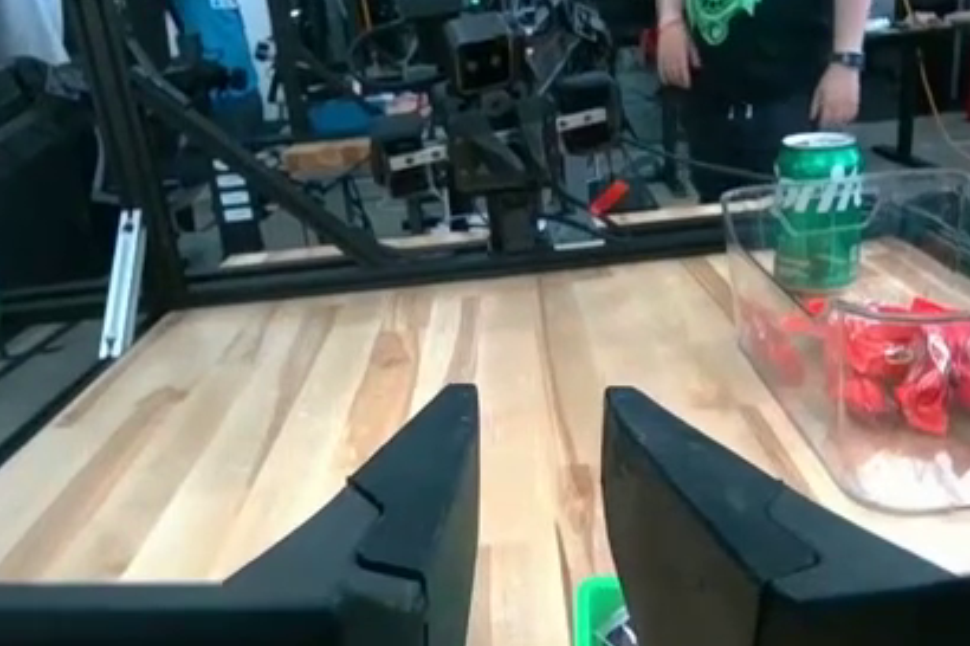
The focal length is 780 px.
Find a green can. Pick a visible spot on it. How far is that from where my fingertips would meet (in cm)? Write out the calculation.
Where the fingertips would meet: at (560, 430), depth ≈ 10.9 cm
Green can: at (822, 209), depth ≈ 58.8 cm
Ahead = object depth - fingertip depth = 58.8 - 10.9 = 47.9 cm
Right of the fingertips ≈ 24.6 cm
Down from the fingertips ≈ -8.6 cm
Total distance = √(ahead² + right² + down²) = √(47.9² + 24.6² + (-8.6)²) = 54.5 cm
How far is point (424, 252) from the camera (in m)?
0.804
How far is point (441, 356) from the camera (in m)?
0.603
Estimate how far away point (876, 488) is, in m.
0.385
